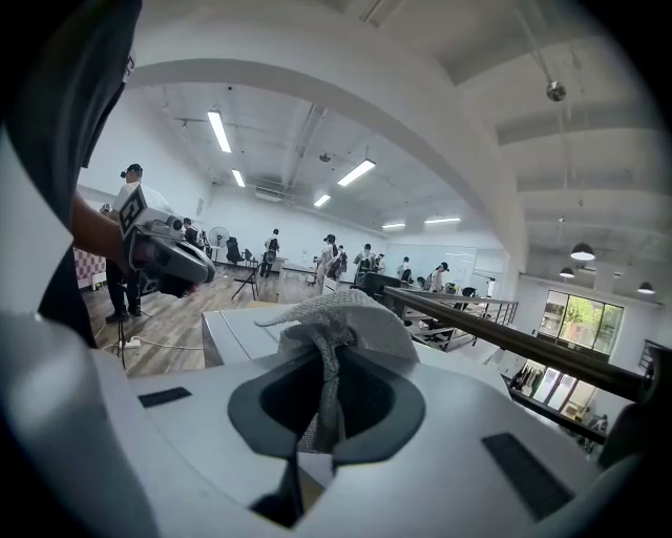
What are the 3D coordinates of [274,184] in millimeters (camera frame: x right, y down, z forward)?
(-2228, -2959, 5015)

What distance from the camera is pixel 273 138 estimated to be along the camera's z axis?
8.907 feet

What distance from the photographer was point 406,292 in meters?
1.035

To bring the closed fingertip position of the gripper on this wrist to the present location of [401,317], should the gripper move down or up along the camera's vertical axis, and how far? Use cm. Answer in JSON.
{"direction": "down", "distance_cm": 27.7}

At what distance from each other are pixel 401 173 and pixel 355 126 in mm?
1831

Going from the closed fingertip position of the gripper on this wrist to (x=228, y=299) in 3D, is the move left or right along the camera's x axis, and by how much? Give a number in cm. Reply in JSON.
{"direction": "left", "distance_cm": 204.0}

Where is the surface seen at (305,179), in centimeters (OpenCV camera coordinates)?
(-106.9, -289.7, 472.0)

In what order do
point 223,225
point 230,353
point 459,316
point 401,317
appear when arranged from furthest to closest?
point 223,225, point 401,317, point 459,316, point 230,353

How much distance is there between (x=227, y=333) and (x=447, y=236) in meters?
5.990

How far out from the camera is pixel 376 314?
0.314 feet

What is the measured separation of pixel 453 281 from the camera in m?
4.464

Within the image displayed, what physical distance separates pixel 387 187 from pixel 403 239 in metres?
2.178

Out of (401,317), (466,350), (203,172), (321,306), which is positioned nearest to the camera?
(321,306)

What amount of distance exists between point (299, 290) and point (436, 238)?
483.0cm

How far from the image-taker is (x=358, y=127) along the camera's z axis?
7.856ft

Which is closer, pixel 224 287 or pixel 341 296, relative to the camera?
pixel 341 296

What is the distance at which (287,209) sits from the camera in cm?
554.6

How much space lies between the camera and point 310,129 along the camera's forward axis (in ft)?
7.656

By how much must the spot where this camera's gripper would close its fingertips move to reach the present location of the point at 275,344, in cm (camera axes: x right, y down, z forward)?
(-8.5, 5.8, 10.7)

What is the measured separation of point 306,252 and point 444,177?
5.028 meters

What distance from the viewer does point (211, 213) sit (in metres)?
4.552

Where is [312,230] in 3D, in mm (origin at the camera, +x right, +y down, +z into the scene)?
(-958, -1418, 5819)

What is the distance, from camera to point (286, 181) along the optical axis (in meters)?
4.646

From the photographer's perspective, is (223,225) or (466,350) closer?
(466,350)

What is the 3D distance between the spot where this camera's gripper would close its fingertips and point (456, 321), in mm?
885

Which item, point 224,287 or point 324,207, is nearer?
point 224,287

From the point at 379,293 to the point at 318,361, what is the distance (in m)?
1.245
